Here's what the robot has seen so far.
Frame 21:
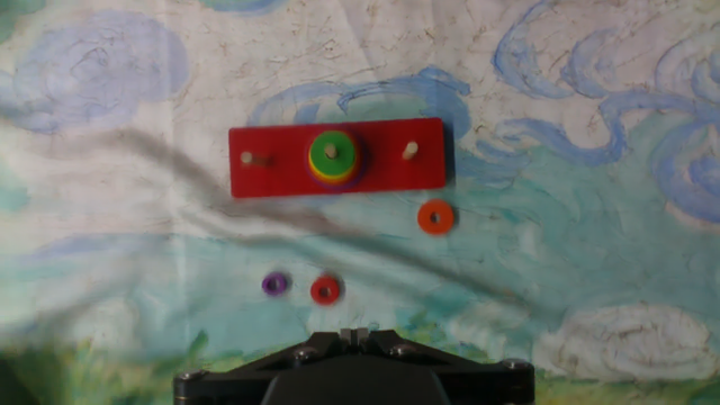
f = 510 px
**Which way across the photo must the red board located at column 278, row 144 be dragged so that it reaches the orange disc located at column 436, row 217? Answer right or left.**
right

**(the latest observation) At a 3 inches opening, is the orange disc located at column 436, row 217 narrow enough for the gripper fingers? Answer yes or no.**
yes

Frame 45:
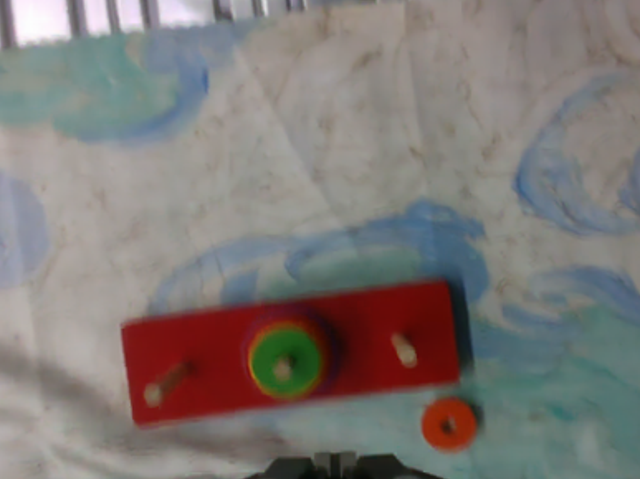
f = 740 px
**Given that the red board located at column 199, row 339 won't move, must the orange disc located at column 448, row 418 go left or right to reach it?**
left

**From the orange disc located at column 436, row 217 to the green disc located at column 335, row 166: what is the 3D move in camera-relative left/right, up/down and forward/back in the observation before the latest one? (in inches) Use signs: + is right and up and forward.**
(-3.2, 1.6, -1.5)

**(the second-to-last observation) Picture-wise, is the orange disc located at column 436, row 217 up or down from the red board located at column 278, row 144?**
down

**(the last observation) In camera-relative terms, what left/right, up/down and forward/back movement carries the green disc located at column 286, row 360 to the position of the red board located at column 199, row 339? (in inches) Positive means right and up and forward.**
(-2.0, 0.2, 1.9)

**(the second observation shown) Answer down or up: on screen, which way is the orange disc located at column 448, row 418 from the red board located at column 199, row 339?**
down

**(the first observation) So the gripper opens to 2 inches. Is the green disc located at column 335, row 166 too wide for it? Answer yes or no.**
no

